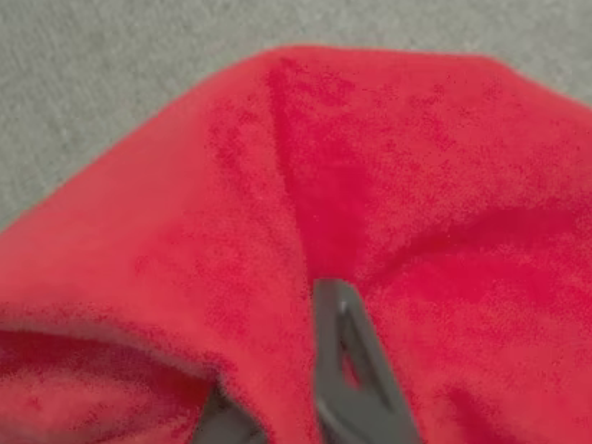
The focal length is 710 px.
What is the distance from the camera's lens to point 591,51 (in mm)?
221

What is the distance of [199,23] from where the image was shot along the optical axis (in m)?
0.215

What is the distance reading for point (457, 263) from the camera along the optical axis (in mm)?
131

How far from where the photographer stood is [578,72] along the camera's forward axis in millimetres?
216

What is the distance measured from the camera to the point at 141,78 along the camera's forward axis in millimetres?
205
